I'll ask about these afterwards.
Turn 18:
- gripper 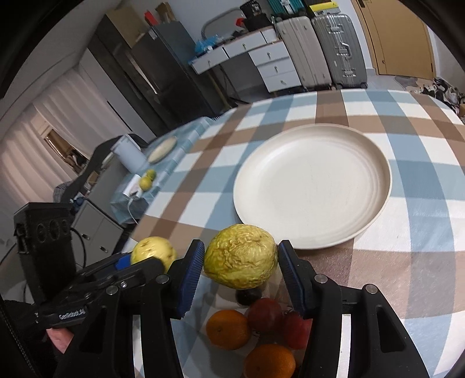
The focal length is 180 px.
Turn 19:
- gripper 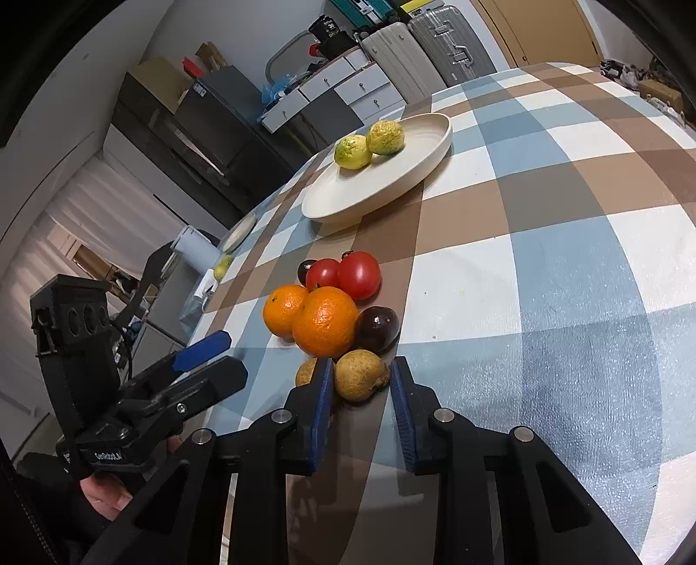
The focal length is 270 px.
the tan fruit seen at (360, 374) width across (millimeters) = 27
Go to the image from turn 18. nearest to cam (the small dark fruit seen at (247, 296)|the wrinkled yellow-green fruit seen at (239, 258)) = wrinkled yellow-green fruit
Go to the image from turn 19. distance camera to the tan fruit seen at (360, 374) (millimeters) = 121
